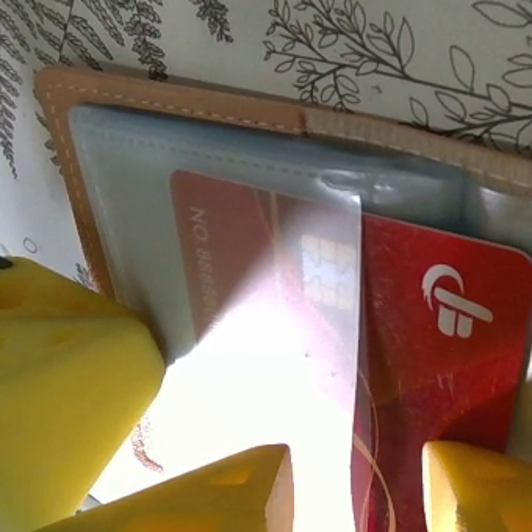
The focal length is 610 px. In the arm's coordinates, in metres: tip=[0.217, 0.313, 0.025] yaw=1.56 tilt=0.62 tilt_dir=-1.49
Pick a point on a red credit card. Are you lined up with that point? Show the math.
Red credit card: pixel (452, 318)
Where the gripper would land, going straight down: (391, 437)
Gap right in the picture ≈ 0.009 m
Gap up in the picture ≈ 0.027 m
Picture right, in the arm's axes = (cos(yaw), sin(yaw)) = (cos(1.56), sin(1.56)) = (0.011, 1.000)
Picture up, in the arm's axes = (-sin(yaw), cos(yaw)) = (-1.000, 0.011)
Move = gap right × picture right + gap up × picture up = 0.009 × (0.011, 1.000) + 0.027 × (-1.000, 0.011) = (-0.027, 0.009) m
Goal = tip + move = (0.217, 0.313) + (-0.027, 0.009) = (0.190, 0.322) m
Distance to move = √((-0.027)² + 0.009²) = 0.028 m
Lined up (within 0.02 m)? 0.028 ≥ 0.02, so no
